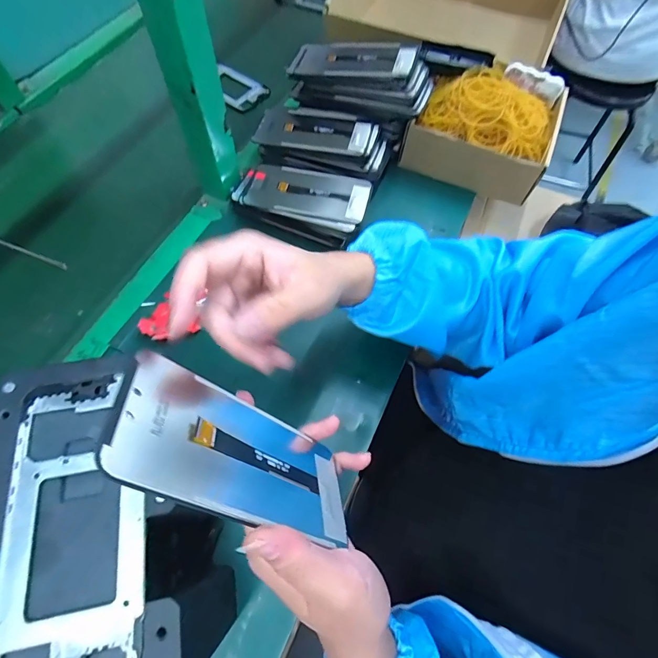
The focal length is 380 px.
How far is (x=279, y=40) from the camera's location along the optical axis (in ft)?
2.925

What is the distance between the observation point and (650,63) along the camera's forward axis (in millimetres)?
1218

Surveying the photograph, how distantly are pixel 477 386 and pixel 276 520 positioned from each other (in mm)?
230

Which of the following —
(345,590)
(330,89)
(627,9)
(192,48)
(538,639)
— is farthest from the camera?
(627,9)

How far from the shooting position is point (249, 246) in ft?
0.803

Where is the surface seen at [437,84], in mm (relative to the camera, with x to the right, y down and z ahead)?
(161, -362, 567)

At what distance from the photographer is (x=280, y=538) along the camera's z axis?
18.3 cm

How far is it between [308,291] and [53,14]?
0.808 meters

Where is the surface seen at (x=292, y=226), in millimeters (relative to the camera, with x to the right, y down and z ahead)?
(-48, -135, 506)

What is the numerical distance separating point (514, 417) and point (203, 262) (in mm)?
271

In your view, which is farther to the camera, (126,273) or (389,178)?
(389,178)

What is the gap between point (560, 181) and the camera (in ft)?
4.958

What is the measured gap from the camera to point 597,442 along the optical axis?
23.5 centimetres

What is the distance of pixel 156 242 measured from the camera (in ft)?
1.703

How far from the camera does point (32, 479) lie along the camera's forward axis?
0.224 m

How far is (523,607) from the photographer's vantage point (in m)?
0.237

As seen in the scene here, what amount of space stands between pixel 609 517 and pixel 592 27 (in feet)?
5.187

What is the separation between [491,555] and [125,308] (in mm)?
446

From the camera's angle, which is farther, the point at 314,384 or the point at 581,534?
the point at 314,384

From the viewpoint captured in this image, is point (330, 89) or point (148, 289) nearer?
point (148, 289)

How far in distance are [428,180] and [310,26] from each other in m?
0.512

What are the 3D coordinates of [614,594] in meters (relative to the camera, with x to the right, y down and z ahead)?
(0.141, 0.132, 0.190)

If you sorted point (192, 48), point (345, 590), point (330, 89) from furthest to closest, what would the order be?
1. point (330, 89)
2. point (192, 48)
3. point (345, 590)
